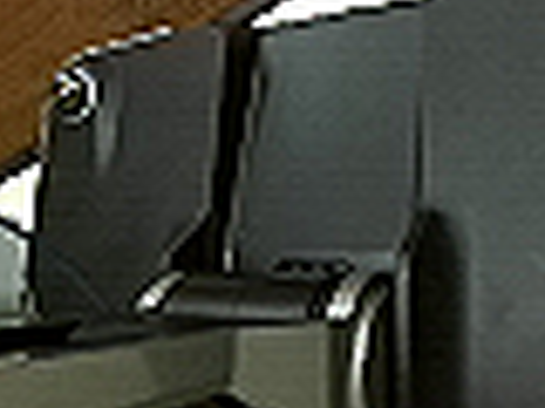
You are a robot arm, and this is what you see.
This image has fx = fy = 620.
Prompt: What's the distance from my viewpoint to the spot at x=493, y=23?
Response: About 430 millimetres.

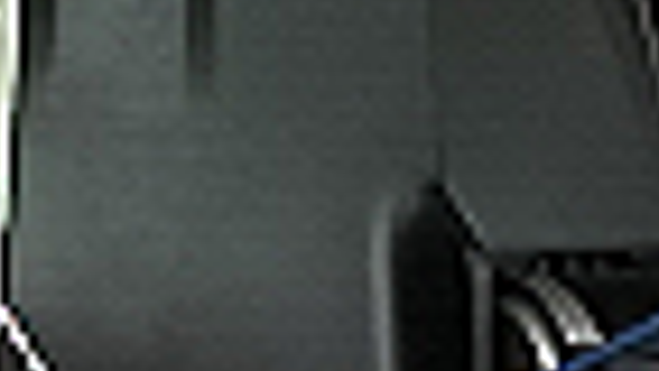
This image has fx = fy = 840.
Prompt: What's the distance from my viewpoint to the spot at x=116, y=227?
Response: About 410 millimetres.

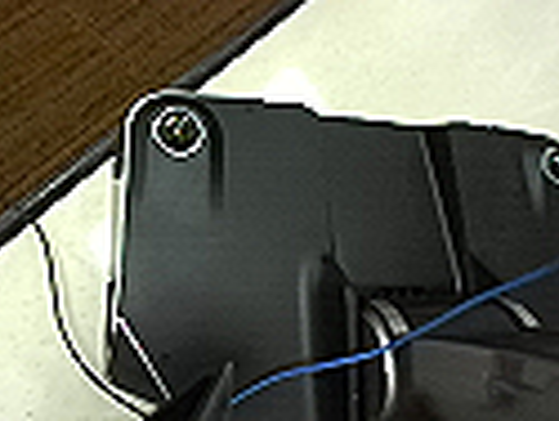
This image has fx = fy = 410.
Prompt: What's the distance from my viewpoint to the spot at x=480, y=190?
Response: About 550 millimetres.

